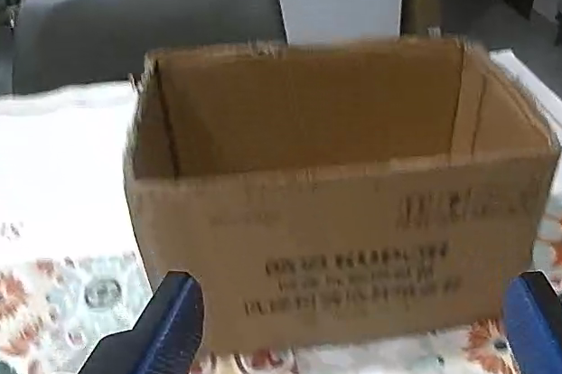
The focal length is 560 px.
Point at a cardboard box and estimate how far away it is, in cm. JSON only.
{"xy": [362, 191], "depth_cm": 27.1}
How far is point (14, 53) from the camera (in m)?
0.635
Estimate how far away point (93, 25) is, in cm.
65.5
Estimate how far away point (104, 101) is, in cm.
60.8
